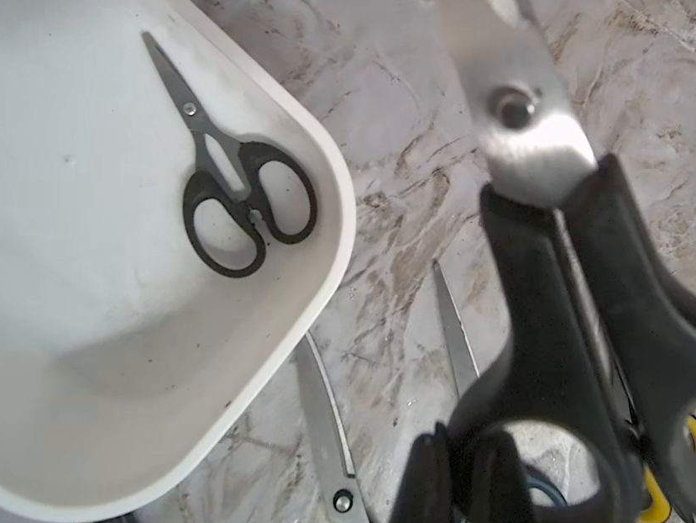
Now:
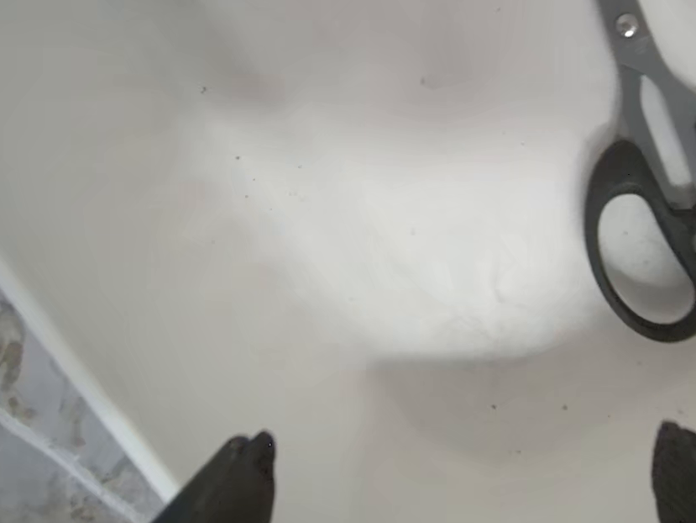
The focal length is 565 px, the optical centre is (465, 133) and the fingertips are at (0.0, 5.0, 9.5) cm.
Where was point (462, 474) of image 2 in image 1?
[132, 413]
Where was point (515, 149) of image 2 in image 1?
[135, 190]
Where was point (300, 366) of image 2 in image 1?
out of view
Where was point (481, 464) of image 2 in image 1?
[146, 403]
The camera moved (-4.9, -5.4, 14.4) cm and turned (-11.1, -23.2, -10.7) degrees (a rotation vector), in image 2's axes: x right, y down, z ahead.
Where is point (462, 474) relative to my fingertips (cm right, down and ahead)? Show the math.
Same point in image 1: (132, 413)
Lens distortion: small
With the camera's turn undone = (132, 413) rotated by (11.1, 23.2, 10.7) degrees = (376, 225)
Shift in y = 225 - 474 = -249 px
Pixels from centre = 225 - 133 = 92 px
Depth = (focal length * move down - pixels from centre * move ahead) / shift = (565 * (-5.4) - 92 * 14.4) / (-249) = (-3051 - 1324.8) / (-249) = -4375.8 / (-249) = 17.6 cm
Right of the camera ≈ -0.1 cm
Down from the camera ≈ 9.9 cm
From the fingertips = (right, down, depth) - fingertips = (-0.1, 9.9, 17.6) - (0.0, 5.0, 9.5) = (-0.1, 4.9, 8.1) cm
Between the fingers? no
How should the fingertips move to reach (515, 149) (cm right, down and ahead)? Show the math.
Same point in image 1: (135, 190)
Lens distortion: small
With the camera's turn undone = (135, 190) rotated by (11.1, 23.2, 10.7) degrees = (398, 44)
Shift in x = 398 - 515 = -117 px
Pixels from centre = 398 - 465 = -67 px
Depth = (focal length * move right - pixels from centre * move ahead) / shift = (565 * (-4.9) - (-67) * 14.4) / (-117) = (-2768.5 - (-964.8)) / (-117) = -1803.7 / (-117) = 15.4 cm
Right of the camera = (x - centre x) * depth / focal length = (515 - 465) * 15.4 / 565 = 1.4 cm
Down from the camera = (y - centre y) * depth / focal length = (149 - 133) * 15.4 / 565 = 0.4 cm
From the fingertips = (right, down, depth) - fingertips = (1.4, 0.4, 15.4) - (0.0, 5.0, 9.5) = (1.4, -4.6, 5.9) cm
Between the fingers? no
